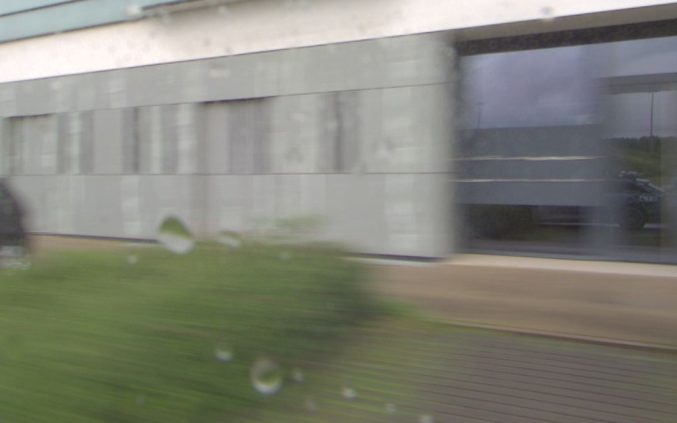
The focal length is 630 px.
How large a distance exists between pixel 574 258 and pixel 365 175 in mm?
3264

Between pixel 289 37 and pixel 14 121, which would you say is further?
pixel 14 121

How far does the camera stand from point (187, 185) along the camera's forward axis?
36.9ft

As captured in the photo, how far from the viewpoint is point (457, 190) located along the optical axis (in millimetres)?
10422

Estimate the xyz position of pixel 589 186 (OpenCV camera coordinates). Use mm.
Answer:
(3526, -367, 9809)

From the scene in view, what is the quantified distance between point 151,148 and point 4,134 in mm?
4252

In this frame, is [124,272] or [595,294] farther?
[595,294]

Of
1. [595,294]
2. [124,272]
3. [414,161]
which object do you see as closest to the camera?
[124,272]

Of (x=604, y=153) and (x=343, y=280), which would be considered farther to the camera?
(x=604, y=153)

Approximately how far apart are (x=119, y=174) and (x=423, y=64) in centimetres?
612

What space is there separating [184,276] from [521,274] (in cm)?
567

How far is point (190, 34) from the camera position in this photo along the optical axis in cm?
1107

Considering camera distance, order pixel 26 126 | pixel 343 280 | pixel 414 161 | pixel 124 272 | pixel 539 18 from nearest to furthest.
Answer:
1. pixel 124 272
2. pixel 343 280
3. pixel 539 18
4. pixel 414 161
5. pixel 26 126

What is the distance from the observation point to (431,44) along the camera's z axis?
31.2 feet

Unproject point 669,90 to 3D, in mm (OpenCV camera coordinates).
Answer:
(4429, -1611, 9411)

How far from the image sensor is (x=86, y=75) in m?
12.1

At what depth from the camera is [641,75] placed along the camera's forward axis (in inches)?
377

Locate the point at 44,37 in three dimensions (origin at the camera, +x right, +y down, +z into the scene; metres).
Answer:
(-6.22, -3.53, 12.50)

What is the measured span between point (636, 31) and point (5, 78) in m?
12.0

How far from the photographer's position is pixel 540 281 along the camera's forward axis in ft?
28.6

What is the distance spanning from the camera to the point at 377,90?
9.83 meters

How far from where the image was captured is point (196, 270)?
487cm

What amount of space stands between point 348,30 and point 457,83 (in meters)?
1.88
